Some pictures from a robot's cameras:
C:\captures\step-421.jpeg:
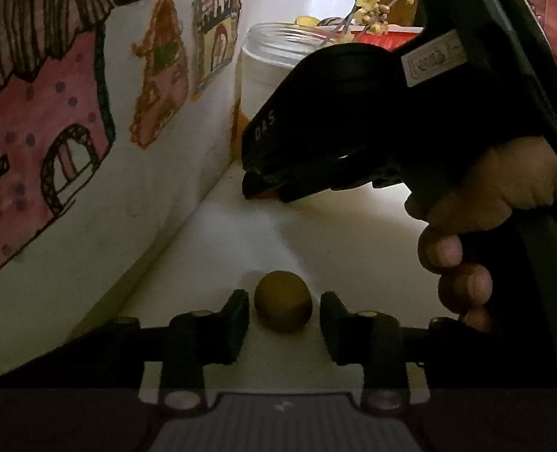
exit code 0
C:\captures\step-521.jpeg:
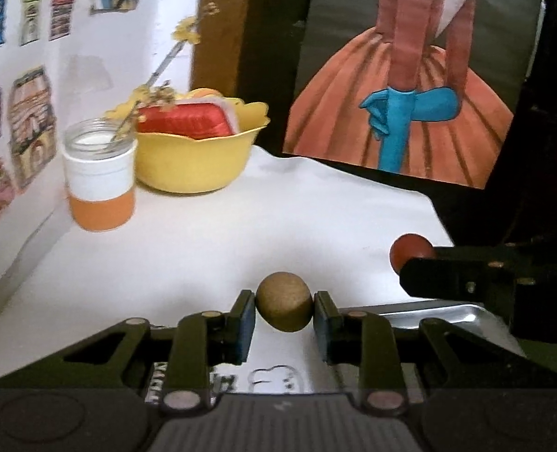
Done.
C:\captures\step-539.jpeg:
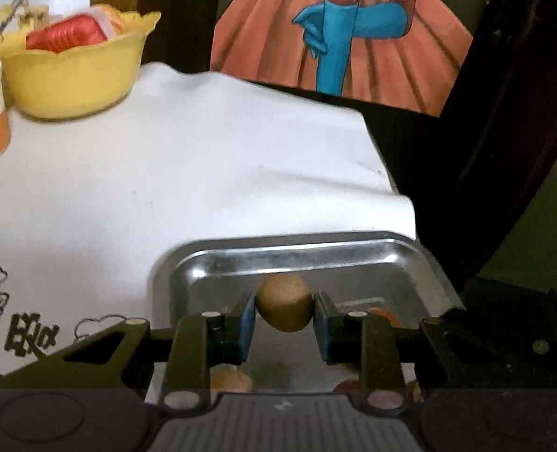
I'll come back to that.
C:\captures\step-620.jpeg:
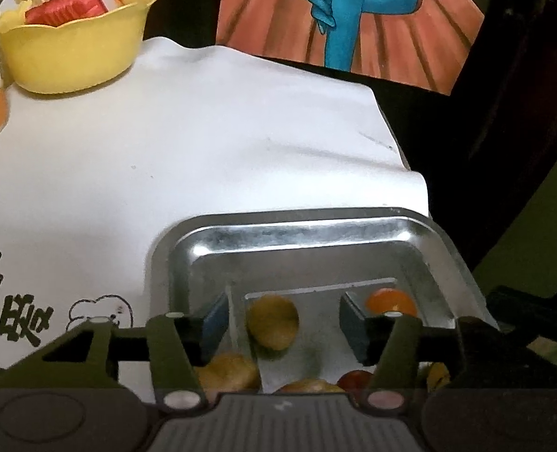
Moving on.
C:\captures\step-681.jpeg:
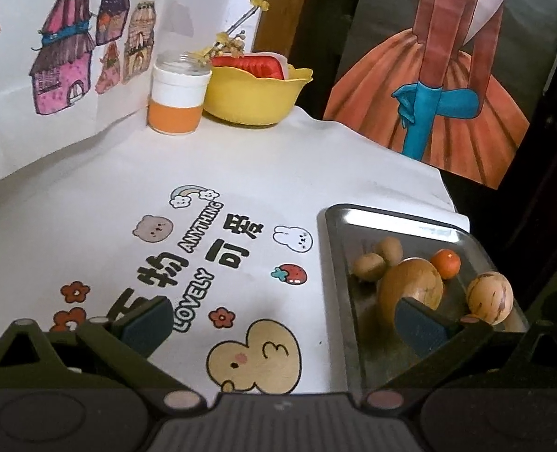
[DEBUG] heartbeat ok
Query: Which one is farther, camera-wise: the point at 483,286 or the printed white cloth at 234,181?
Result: The printed white cloth at 234,181
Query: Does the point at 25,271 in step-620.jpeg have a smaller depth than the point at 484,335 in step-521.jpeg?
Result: Yes
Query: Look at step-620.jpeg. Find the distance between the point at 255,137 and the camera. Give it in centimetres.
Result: ~31.8 cm
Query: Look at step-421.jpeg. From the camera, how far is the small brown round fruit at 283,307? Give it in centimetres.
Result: ~15.5 cm
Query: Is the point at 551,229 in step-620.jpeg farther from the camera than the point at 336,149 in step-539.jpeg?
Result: Yes
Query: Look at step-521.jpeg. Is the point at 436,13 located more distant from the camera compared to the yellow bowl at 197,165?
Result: Yes
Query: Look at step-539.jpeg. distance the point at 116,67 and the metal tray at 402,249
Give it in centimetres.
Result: ~33.6 cm
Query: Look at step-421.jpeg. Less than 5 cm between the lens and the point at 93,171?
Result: No
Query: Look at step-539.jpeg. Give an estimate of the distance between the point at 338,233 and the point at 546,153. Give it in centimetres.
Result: ~65.6 cm
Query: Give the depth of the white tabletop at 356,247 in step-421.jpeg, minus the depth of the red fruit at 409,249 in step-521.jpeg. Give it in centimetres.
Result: 6.1 cm
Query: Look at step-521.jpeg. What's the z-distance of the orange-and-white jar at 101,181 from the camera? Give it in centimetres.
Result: ~31.8 cm
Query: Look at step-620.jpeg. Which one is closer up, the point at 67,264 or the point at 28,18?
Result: The point at 67,264
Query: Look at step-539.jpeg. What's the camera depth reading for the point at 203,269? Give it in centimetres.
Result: ~22.6 cm
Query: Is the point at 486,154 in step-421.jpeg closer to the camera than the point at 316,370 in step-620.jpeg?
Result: Yes
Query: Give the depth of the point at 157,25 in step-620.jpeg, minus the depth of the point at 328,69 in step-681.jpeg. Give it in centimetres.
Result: -32.3 cm
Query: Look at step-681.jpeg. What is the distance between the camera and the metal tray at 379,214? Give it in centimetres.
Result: ~39.4 cm
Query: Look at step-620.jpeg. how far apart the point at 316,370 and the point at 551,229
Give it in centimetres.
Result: ~69.8 cm
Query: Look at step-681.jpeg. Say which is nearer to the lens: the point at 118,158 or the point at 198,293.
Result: The point at 198,293
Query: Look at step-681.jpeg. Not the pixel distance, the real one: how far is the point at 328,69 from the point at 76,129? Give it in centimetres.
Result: ~71.0 cm
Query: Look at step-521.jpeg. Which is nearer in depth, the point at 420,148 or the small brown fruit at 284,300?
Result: The small brown fruit at 284,300
